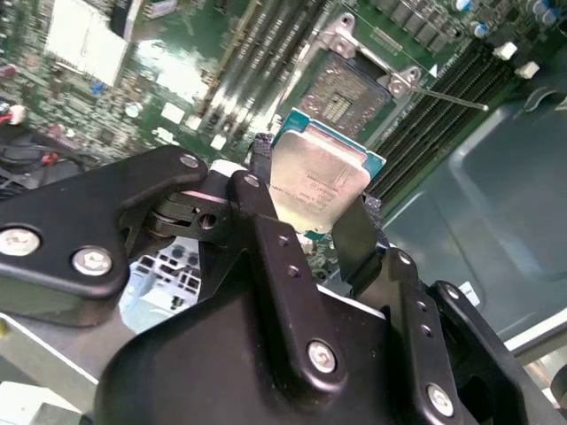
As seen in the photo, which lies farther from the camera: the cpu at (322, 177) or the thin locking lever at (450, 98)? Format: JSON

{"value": "thin locking lever"}

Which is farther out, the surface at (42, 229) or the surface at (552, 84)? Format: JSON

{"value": "surface at (552, 84)"}

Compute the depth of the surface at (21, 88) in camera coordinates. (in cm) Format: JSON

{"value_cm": 24.7}

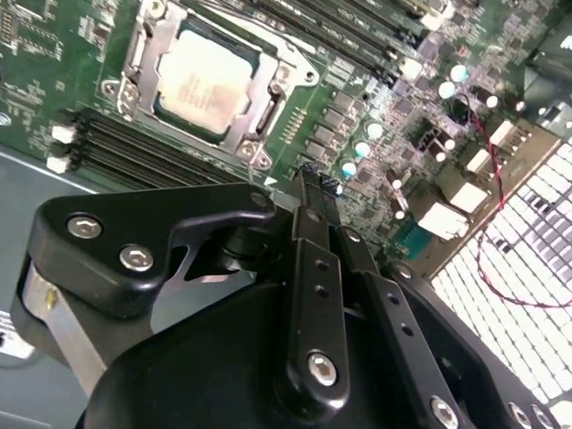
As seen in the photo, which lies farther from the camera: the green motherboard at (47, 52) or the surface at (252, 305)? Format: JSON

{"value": "green motherboard at (47, 52)"}

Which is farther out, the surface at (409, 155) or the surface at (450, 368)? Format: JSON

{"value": "surface at (409, 155)"}

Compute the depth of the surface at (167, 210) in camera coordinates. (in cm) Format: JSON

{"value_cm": 8.7}

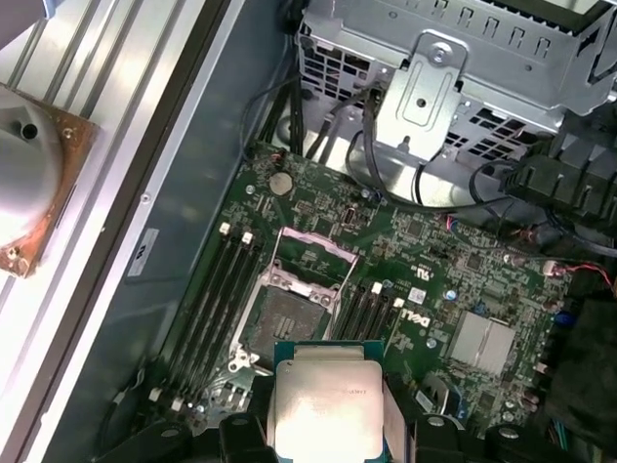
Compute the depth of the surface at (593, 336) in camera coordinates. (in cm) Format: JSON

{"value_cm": 28.4}

